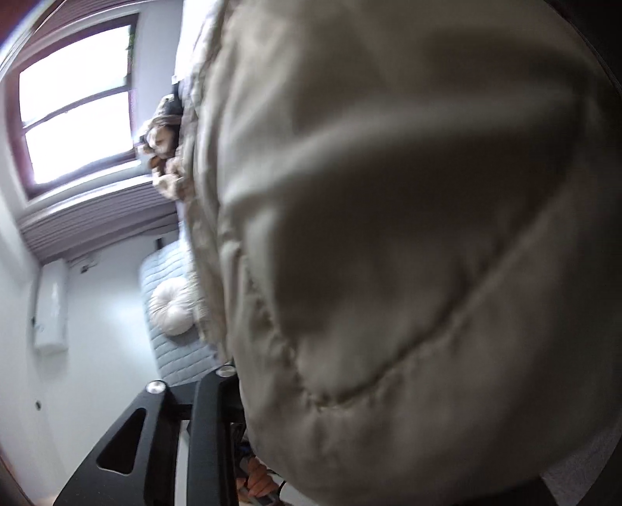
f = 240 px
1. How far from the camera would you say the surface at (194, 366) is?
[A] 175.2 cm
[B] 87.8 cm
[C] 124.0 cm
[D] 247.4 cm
C
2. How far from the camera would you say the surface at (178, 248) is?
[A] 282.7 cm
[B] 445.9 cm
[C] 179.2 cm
C
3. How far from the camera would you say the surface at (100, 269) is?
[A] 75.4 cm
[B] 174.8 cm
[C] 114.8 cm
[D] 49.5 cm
B
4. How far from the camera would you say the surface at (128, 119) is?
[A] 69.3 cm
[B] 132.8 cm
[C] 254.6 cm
B
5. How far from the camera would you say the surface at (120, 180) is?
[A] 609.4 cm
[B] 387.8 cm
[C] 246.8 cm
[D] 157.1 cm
D
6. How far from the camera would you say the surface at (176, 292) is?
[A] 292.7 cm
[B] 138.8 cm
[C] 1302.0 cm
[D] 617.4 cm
B
